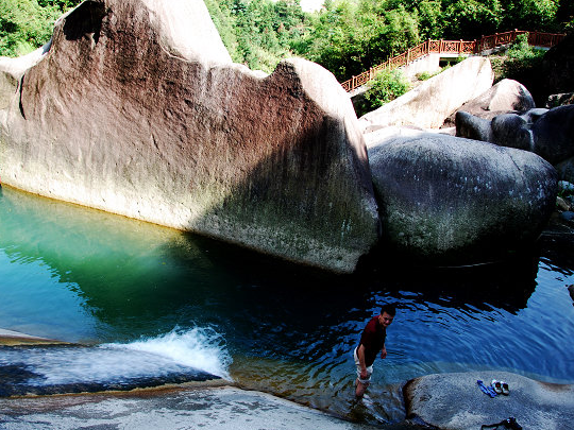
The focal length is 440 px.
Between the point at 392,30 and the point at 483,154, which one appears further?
the point at 392,30

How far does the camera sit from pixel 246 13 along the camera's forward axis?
4934 cm

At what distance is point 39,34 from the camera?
72.4 ft

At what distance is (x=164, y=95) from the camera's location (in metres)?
8.41

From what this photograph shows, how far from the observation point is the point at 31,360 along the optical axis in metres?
4.10

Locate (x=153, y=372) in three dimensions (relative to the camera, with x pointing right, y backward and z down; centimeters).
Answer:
(-141, -455, 166)

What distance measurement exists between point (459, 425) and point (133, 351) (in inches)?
140

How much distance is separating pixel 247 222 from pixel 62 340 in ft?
12.1

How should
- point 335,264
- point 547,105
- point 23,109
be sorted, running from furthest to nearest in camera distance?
point 547,105 > point 23,109 > point 335,264

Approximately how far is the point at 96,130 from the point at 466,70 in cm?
1457

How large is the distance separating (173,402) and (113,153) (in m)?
6.45

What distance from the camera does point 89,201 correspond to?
940 cm

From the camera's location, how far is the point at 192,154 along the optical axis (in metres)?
8.29

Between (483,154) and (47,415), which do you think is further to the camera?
(483,154)

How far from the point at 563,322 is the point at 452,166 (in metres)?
2.91

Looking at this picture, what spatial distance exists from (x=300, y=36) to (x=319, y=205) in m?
53.2

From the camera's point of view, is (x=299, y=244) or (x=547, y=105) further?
(x=547, y=105)

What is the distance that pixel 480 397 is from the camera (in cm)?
437

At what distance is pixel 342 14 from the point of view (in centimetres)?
2785

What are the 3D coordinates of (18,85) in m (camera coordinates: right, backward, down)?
(-6.38, -10.00, -3.08)

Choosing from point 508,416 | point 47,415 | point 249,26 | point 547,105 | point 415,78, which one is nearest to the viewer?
point 47,415

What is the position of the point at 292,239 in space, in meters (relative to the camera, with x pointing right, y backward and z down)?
(0.10, -7.76, 0.43)

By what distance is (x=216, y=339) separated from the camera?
18.7ft
